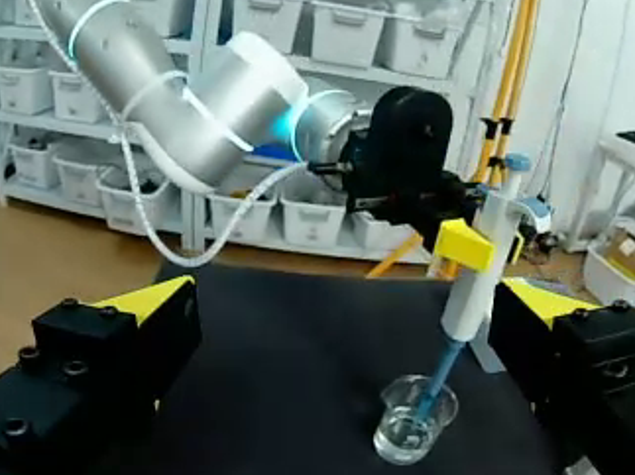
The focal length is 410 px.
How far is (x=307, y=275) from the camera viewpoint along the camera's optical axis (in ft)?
2.109

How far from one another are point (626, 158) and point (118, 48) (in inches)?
94.59

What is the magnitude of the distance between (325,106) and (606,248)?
2238 mm

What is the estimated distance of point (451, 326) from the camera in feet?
0.965

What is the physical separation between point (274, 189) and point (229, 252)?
1.261 feet

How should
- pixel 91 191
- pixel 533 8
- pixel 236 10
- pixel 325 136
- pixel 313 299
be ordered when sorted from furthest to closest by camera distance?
pixel 91 191 > pixel 533 8 > pixel 236 10 > pixel 313 299 > pixel 325 136

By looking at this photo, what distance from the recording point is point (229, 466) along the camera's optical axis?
0.350 m

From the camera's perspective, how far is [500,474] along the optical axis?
0.357 meters

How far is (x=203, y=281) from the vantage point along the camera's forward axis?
1.940 ft

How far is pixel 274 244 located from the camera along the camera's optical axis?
1966mm

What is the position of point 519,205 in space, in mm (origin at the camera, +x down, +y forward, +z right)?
(-15, 228, 121)

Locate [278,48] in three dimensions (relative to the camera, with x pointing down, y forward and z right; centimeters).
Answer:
(-71.9, 146.8, -16.0)

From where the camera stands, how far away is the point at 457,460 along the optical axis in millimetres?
376

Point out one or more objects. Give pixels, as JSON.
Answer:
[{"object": "beaker", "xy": [417, 422]}]

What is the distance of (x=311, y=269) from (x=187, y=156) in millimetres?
1644

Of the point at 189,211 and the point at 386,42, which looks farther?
the point at 189,211

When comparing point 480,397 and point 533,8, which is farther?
point 533,8

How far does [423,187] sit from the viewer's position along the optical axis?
318mm
